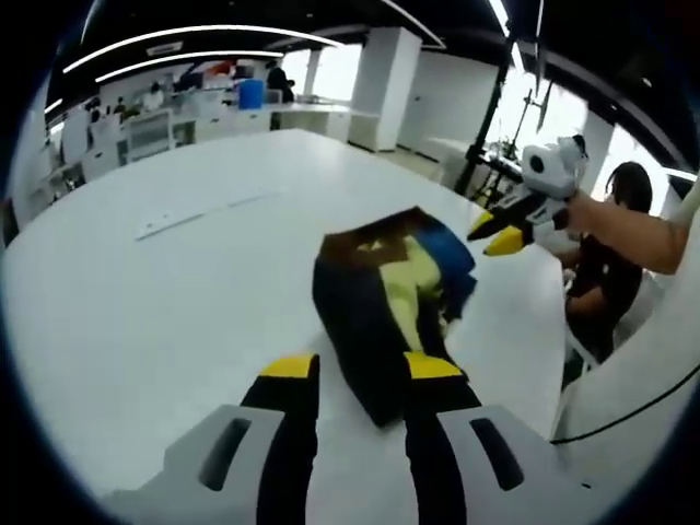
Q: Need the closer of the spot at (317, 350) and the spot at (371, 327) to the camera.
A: Going with the spot at (371, 327).
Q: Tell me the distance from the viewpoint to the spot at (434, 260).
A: Roughly 212 millimeters.
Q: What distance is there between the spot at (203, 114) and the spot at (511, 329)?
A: About 2407 millimeters.
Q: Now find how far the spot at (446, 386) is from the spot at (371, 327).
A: Approximately 77 millimeters.
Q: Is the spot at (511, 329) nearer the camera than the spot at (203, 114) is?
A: yes
